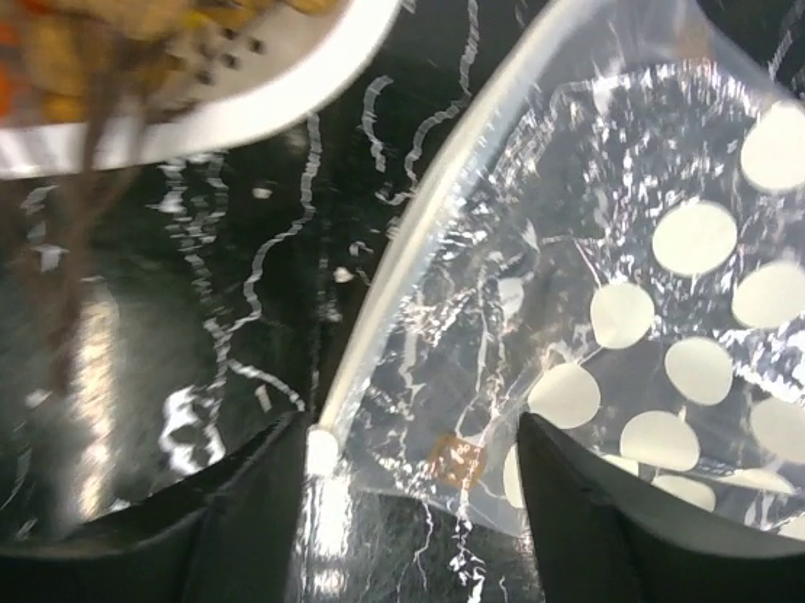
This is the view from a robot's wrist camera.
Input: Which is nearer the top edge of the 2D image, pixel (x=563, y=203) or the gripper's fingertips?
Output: Pixel (x=563, y=203) is closer to the top edge than the gripper's fingertips.
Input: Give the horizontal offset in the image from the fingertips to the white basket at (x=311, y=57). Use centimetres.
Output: Maybe 2.8 centimetres left.
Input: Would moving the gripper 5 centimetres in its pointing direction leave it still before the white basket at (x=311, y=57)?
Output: Yes.
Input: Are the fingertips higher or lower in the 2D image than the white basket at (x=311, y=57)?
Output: The fingertips are lower in the 2D image.
